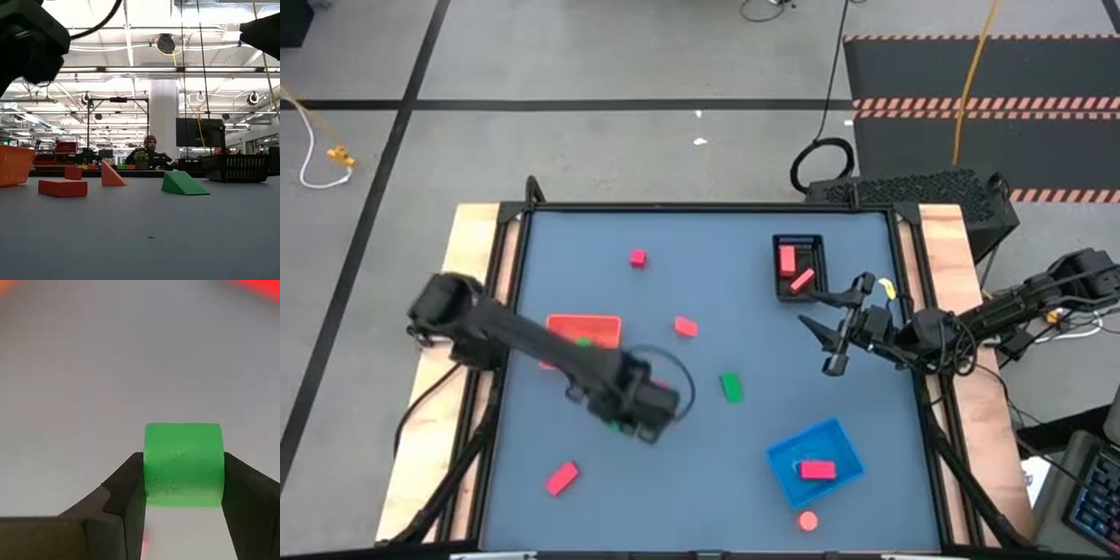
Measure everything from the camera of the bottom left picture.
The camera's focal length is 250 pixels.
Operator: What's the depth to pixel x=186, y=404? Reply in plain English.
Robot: The depth is 17.7 cm.
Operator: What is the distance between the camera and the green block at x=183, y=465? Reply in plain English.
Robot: Estimated at 8.9 cm.
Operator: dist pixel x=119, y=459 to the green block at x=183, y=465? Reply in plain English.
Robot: 11.9 cm
